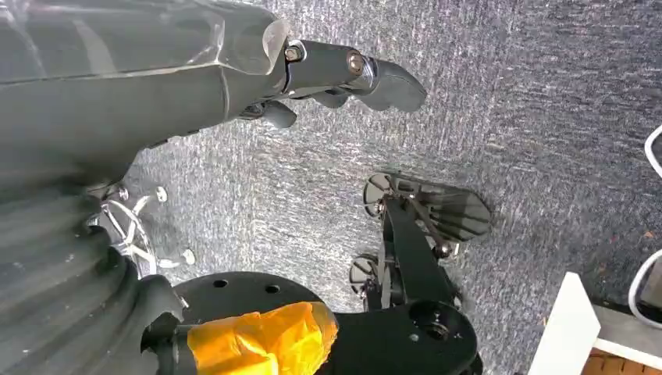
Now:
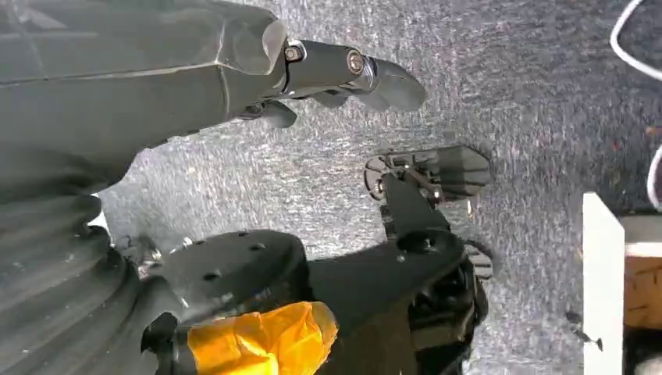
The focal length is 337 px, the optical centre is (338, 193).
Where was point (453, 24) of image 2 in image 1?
[502, 71]
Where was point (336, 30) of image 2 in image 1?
[382, 34]
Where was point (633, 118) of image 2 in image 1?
[638, 219]
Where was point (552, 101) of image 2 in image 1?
[569, 179]
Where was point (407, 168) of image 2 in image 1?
[411, 197]
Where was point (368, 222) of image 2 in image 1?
[353, 231]
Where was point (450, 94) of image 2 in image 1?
[475, 138]
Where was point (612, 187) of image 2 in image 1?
[595, 273]
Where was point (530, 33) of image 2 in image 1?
[573, 107]
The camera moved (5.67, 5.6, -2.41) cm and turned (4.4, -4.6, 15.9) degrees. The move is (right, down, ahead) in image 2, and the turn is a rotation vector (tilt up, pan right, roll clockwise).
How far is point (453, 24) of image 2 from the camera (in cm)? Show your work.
In image 1: (502, 71)
Lens distortion: small
With the camera's turn undone = (502, 71) rotated by (-4.4, 4.6, -15.9) degrees = (494, 51)
Shift in x = 494 - 453 = 41 px
Pixels from centre = 494 - 338 = 156 px
Depth = (focal length · move right - pixels from centre · move ahead) / shift = (337 · 5.67 - 156 · (-2.41)) / 41 = (1910.79 - (-375.96)) / 41 = 2286.75 / 41 = 55.8 cm
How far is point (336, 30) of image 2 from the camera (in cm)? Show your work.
In image 1: (382, 34)
Lens distortion: small
With the camera's turn undone = (382, 34) rotated by (-4.4, 4.6, -15.9) degrees = (367, 54)
Shift in x = 367 - 336 = 31 px
Pixels from centre = 367 - 338 = 29 px
Depth = (focal length · move right - pixels from centre · move ahead) / shift = (337 · 5.67 - 29 · (-2.41)) / 31 = (1910.79 - (-69.89)) / 31 = 1980.68 / 31 = 63.9 cm
